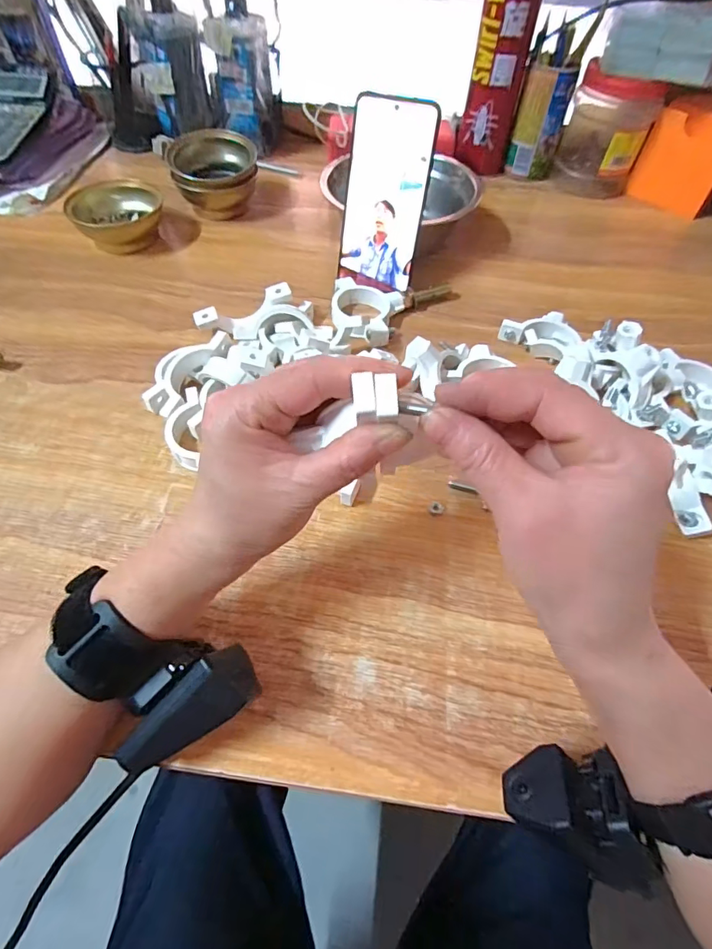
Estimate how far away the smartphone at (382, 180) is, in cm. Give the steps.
Opposite edges: (399, 95), (372, 287)
True span across the line of sight ≈ 18.0 cm
Apparent span = √((399 - 372)² + (287 - 95)²) = 194 px
Focal length ≈ 470 px
Depth = focal length × true span / apparent span = 470 × 18.0 / 194 = 43.6 cm
